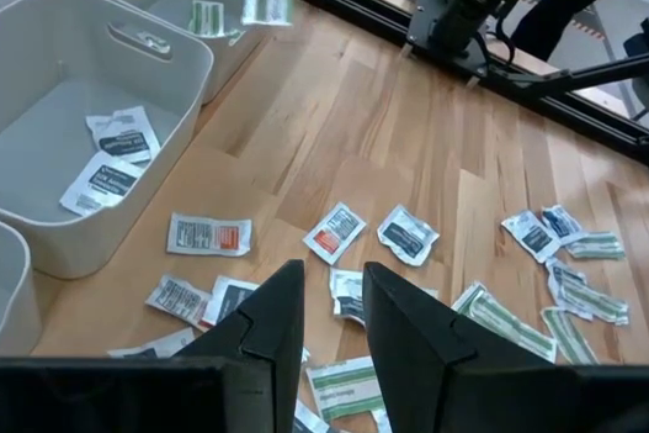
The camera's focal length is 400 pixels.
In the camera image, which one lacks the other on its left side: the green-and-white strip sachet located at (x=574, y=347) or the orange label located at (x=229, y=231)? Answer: the orange label
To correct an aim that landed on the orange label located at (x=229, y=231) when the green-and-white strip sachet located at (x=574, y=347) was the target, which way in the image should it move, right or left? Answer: right
